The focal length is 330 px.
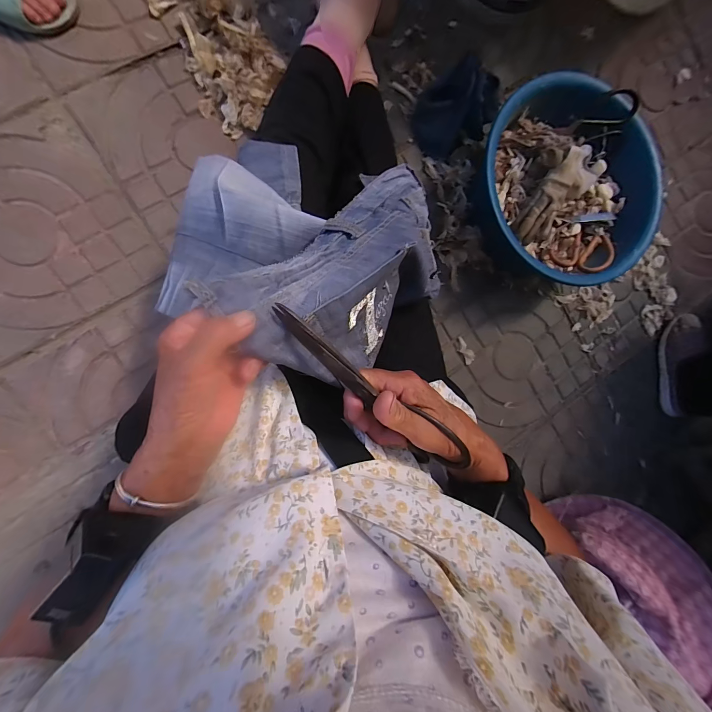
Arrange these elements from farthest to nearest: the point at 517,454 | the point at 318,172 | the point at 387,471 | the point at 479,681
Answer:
1. the point at 517,454
2. the point at 318,172
3. the point at 387,471
4. the point at 479,681

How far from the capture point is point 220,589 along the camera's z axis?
0.548 feet

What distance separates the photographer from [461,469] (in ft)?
0.948

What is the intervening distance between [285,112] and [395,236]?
276 mm

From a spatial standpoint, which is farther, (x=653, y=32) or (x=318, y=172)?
(x=653, y=32)

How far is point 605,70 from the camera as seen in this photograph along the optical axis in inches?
26.52

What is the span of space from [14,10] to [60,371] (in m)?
0.523

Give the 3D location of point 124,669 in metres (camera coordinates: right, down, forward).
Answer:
(-0.105, 0.142, 0.148)

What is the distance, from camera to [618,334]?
66.6 centimetres

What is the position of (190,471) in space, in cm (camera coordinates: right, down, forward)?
(-12.1, 8.5, 23.9)

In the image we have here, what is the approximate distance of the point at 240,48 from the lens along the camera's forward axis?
20.30 inches

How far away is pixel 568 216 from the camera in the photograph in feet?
1.870

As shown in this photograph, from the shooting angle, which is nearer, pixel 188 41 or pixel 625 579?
pixel 625 579

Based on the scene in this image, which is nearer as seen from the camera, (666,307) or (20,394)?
(20,394)

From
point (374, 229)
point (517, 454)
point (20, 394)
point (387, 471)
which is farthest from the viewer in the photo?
point (517, 454)

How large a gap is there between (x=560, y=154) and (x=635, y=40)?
47.8 cm

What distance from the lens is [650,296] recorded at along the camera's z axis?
2.219 ft

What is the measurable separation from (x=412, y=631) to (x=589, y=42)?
1.035 metres

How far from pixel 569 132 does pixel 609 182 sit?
0.424 ft

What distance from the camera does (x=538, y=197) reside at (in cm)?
52.8

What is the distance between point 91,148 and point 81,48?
154 mm

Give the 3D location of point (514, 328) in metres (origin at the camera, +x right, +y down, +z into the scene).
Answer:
(0.313, -0.054, 0.646)

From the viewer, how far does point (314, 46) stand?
43.0cm
